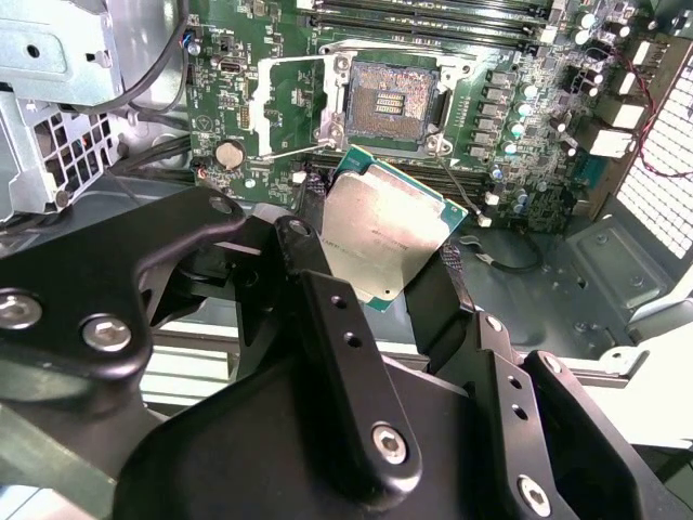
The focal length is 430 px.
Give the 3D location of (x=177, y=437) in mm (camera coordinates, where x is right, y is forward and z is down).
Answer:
(-23, 59, 25)

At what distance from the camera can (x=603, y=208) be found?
307mm

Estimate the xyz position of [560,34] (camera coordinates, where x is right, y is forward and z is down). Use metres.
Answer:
(0.138, 0.271, -0.143)

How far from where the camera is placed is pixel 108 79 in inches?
8.58

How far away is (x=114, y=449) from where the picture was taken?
60mm

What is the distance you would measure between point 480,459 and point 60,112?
0.302m

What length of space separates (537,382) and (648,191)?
22.6 cm

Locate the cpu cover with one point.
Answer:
(276,98)

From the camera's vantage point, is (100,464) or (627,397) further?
(627,397)

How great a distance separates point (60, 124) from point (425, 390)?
28.6 cm

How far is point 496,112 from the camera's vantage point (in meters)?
0.300

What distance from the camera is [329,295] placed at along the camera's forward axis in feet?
0.294

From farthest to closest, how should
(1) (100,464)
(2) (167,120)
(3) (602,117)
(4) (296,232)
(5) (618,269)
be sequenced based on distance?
1. (2) (167,120)
2. (3) (602,117)
3. (5) (618,269)
4. (4) (296,232)
5. (1) (100,464)

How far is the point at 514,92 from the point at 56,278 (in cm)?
30.1

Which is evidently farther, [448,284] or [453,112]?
[453,112]

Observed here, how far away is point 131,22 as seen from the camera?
0.286m

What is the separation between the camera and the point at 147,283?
82 mm

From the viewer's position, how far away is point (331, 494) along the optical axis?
60 mm
